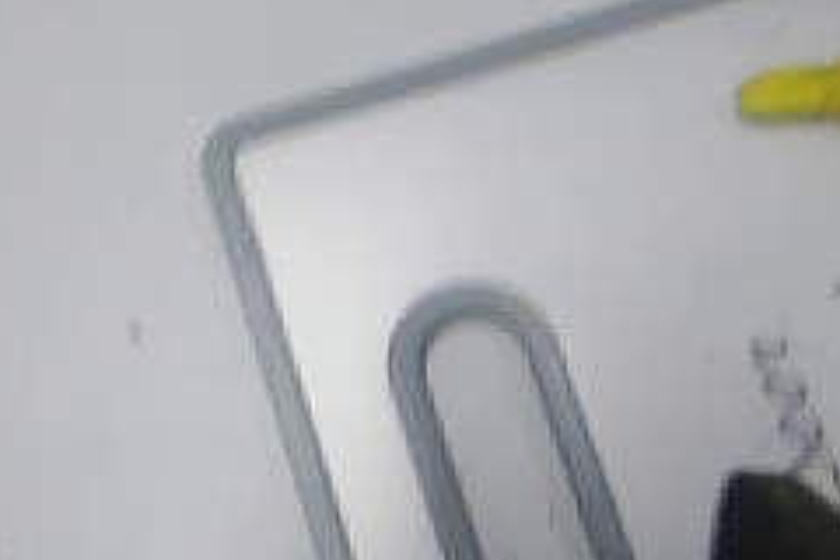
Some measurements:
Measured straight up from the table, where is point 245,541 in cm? about 0.0 cm
